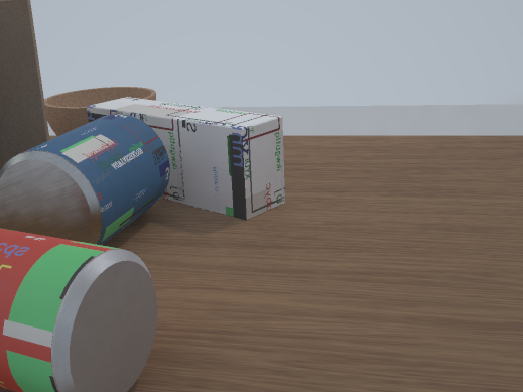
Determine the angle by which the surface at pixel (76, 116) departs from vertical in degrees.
Approx. 7°.
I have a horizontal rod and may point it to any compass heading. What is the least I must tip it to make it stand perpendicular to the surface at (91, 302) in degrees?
Approx. 0°.
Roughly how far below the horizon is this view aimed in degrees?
Approx. 19°.
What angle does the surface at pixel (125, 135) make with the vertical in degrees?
Approx. 54°.
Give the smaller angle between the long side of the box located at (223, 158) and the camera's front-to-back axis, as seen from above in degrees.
Approx. 50°.
